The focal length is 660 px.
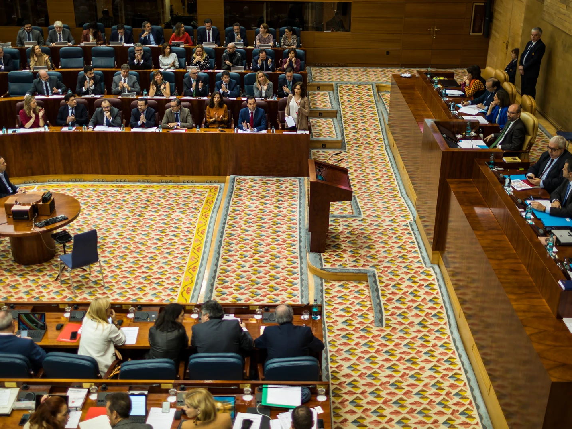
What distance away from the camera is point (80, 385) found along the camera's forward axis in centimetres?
509

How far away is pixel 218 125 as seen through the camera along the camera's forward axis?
35.3ft

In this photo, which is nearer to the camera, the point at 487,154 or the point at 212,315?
the point at 212,315

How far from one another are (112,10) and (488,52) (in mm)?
9034

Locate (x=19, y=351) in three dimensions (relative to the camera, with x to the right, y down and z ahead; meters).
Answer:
(-2.15, 1.11, 5.37)

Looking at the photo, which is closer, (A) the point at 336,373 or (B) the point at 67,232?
(A) the point at 336,373

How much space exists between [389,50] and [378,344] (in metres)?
10.6

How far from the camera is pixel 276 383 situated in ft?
16.4

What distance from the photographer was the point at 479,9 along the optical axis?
50.2 feet

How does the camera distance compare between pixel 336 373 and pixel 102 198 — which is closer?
pixel 336 373

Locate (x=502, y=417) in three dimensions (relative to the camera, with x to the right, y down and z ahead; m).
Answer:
(1.80, 1.69, 5.46)

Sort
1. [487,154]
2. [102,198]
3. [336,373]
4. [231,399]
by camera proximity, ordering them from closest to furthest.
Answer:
[231,399]
[336,373]
[487,154]
[102,198]

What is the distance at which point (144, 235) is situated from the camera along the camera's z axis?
358 inches

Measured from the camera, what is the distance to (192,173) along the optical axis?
1071cm

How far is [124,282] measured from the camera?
799 centimetres

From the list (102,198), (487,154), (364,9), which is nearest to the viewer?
(487,154)

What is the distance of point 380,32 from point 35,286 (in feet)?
34.9

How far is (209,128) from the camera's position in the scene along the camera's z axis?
34.7 feet

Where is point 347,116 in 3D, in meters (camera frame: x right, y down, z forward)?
(1.20, -1.90, 12.80)

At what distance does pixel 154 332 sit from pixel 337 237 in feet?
12.5

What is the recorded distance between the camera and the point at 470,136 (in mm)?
8276

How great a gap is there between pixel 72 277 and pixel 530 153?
701cm

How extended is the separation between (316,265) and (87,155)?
4548 mm
